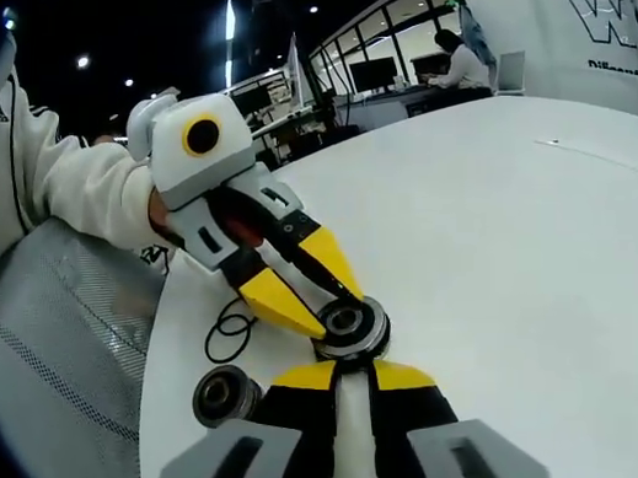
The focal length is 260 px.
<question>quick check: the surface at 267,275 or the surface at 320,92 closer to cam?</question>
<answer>the surface at 267,275</answer>
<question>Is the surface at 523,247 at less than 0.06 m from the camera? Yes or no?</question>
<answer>no</answer>
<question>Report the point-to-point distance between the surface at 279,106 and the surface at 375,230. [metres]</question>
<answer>roughly 4.401 m</answer>
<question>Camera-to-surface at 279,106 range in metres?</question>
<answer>roughly 3.952 m</answer>
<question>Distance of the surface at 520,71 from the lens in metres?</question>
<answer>roughly 1.206 m</answer>
